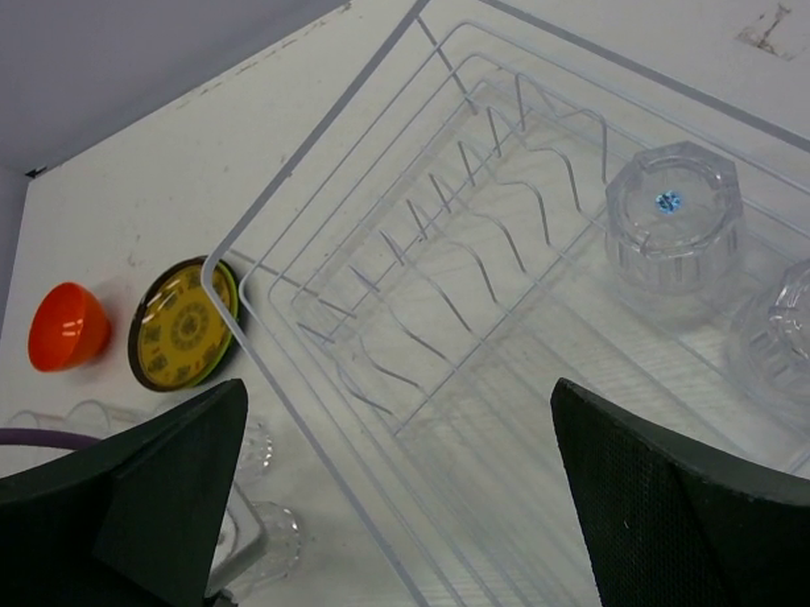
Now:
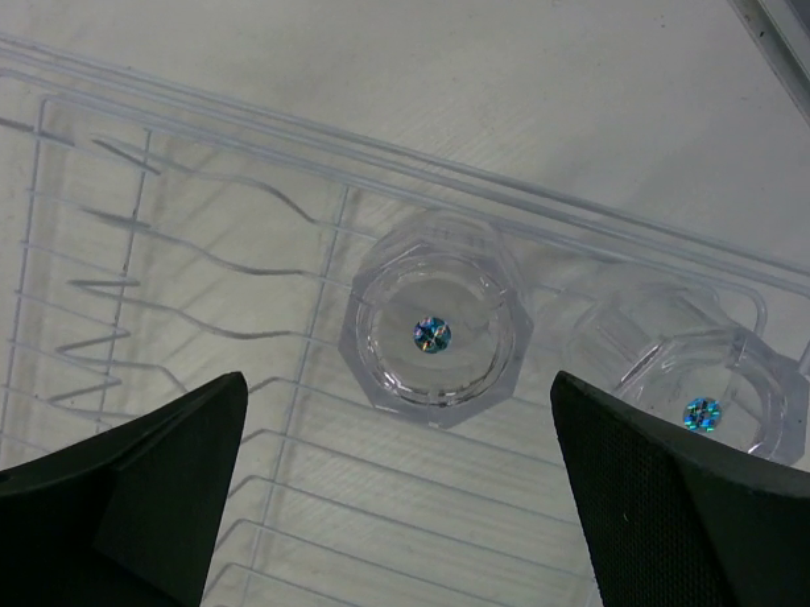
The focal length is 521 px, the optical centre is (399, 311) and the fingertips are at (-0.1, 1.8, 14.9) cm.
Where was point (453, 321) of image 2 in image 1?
[684, 195]
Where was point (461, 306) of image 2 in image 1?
[693, 187]
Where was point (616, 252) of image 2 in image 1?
out of view
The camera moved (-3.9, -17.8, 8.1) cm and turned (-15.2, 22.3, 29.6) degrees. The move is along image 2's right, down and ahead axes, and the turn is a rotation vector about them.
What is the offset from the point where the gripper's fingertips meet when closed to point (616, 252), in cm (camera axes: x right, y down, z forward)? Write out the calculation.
Same point in image 1: out of view, so can't triangulate
Estimated depth ~ 26.9 cm
Right of the camera = (x - centre x) * depth / focal length = (616 - 399) * 26.9 / 521 = 11.2 cm
Down from the camera = (y - centre y) * depth / focal length = (252 - 311) * 26.9 / 521 = -3.0 cm
Offset = (right, down, depth) - fingertips = (11.2, -3.0, 26.9) - (-0.1, 1.8, 14.9) = (11.3, -4.8, 12.0) cm
Between the fingers? no
